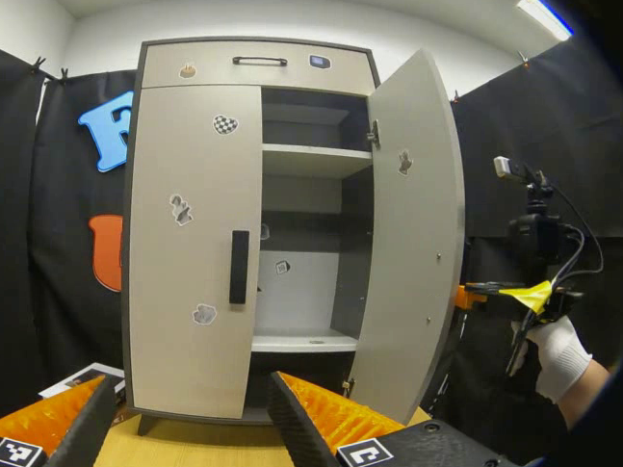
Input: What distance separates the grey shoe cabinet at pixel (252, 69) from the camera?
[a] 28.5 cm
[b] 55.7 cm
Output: b
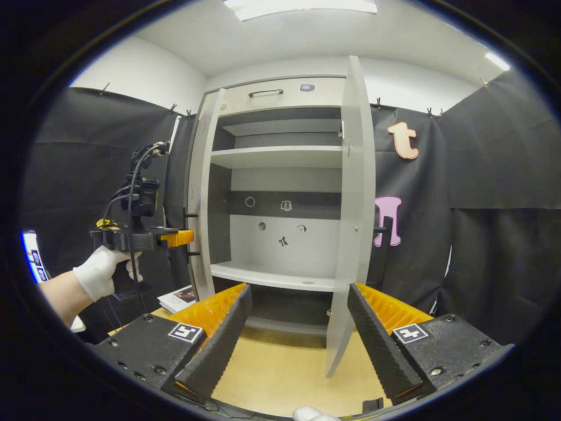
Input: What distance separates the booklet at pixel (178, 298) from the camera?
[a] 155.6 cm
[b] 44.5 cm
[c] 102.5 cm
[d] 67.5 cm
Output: d
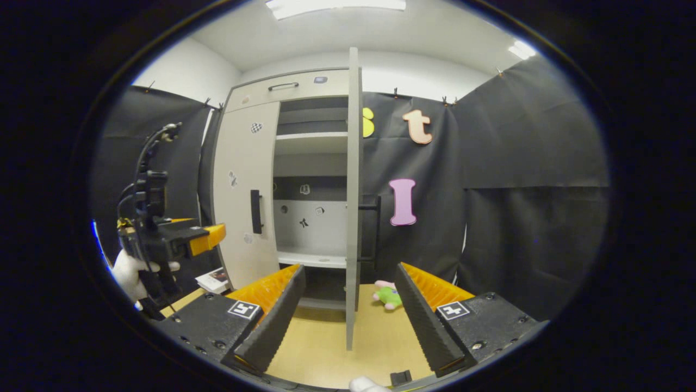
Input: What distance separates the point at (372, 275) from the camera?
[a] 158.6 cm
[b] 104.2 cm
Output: b
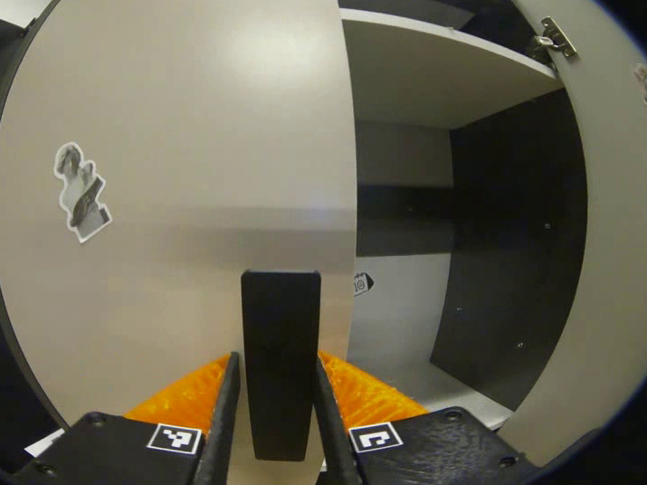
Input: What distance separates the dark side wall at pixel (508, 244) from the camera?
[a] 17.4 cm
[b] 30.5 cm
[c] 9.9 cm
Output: b
